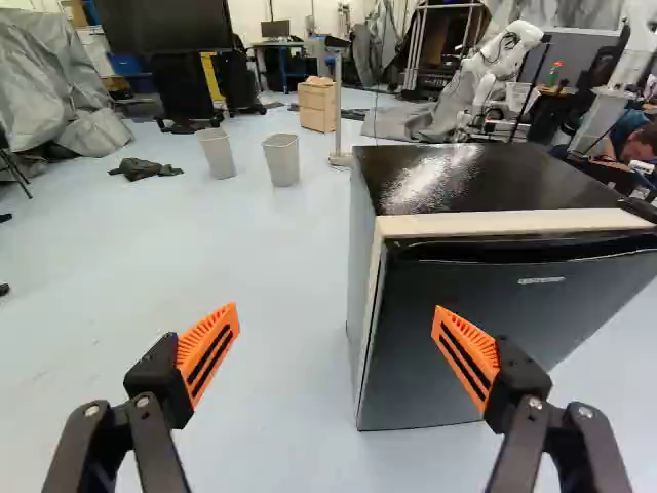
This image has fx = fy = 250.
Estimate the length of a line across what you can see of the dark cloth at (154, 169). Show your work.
True span ~ 72.8 cm
Opposite edges: (112, 169), (182, 169)
Apparent span = 182 - 112 = 70 px
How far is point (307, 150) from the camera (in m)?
2.96
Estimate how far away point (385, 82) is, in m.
6.56
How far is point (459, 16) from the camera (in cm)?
389.6
